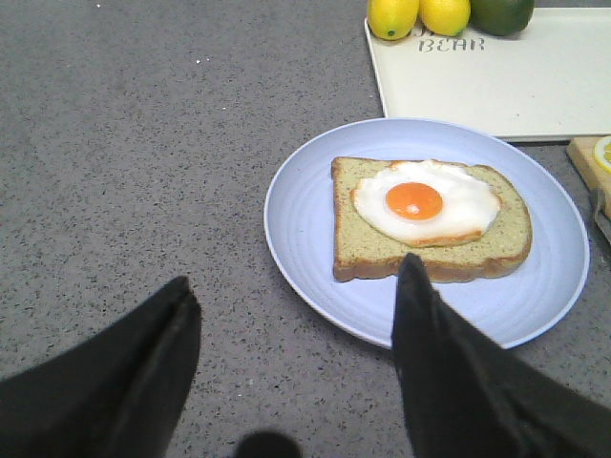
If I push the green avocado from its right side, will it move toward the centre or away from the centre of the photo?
toward the centre

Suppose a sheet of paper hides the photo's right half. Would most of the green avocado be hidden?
yes

